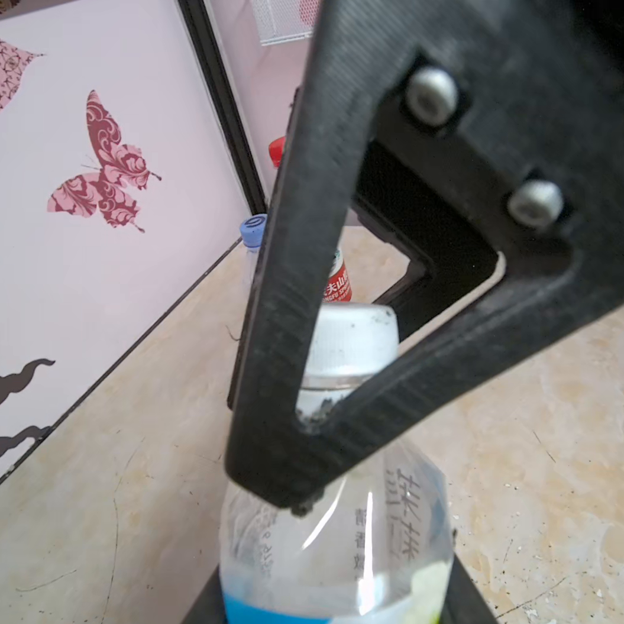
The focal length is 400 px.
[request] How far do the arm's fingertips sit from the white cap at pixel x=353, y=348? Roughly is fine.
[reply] Roughly 5 centimetres
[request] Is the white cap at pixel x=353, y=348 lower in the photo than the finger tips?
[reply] No
